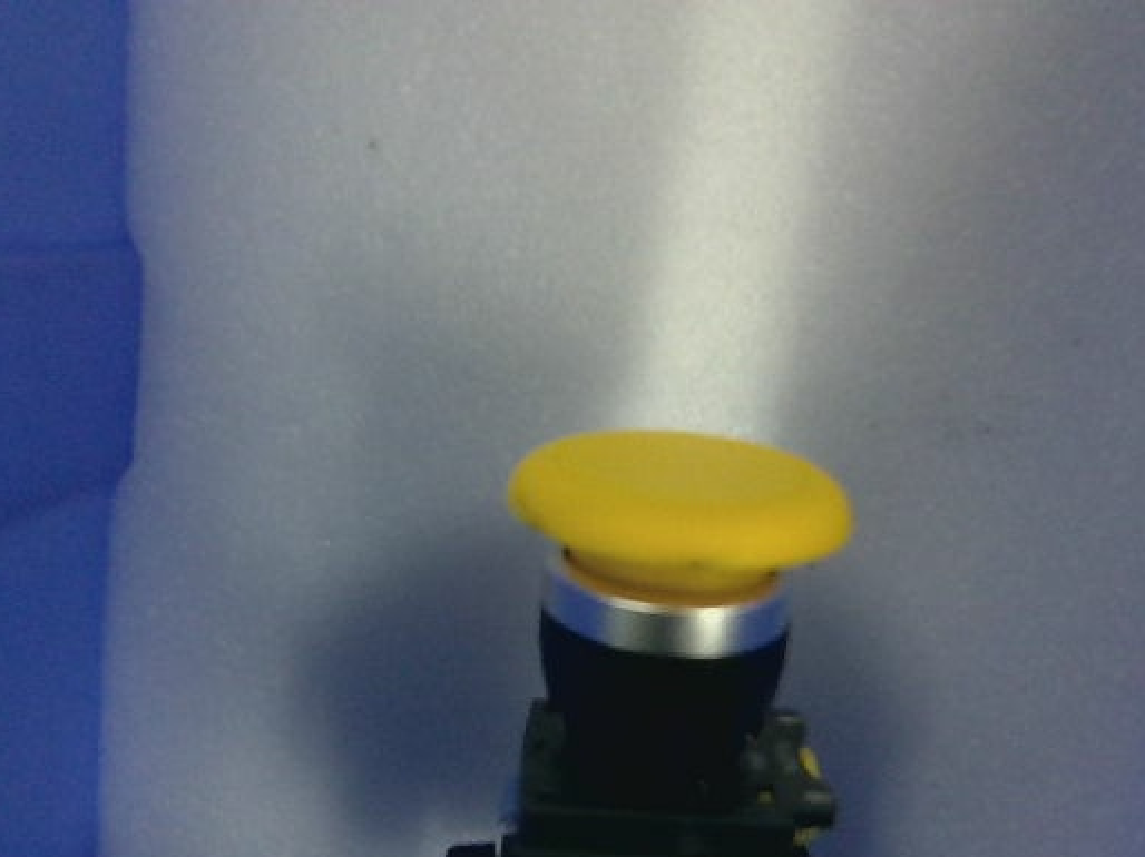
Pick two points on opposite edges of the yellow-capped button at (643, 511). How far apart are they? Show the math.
Real span ≈ 4.5 cm
Endpoints: (510, 506), (850, 520)
Span in pixels = √((850 − 510)² + (520 − 506)²) = 340 px
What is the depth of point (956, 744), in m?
0.169
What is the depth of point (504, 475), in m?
0.160
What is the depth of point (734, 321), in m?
0.152
